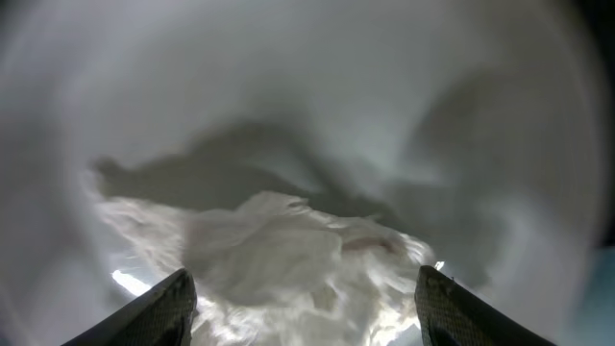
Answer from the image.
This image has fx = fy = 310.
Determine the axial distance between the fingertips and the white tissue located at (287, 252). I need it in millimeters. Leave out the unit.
20
